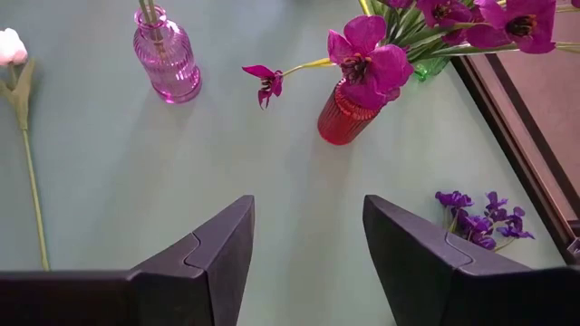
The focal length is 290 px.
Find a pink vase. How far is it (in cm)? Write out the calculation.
Position in the image: (161, 45)
Edge pixels: (141, 62), (189, 46)
Apparent span = √((189 - 141)² + (62 - 46)²) = 51 px
Actual span ≈ 5.6 cm
Distance from the camera = focal length · actual span / apparent span = 290 · 5.6 / 51 = 31.8 cm
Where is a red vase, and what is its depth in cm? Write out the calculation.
Position in the image: (345, 118)
Edge pixels: (326, 103), (360, 131)
Apparent span = √((360 - 326)² + (131 - 103)²) = 44 px
Actual span ≈ 5.4 cm
Distance from the camera = focal length · actual span / apparent span = 290 · 5.4 / 44 = 35.6 cm
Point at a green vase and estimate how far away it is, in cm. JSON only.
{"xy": [430, 67], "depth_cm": 44.5}
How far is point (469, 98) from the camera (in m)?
0.47
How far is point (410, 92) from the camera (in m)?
0.46
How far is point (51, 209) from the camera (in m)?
0.35
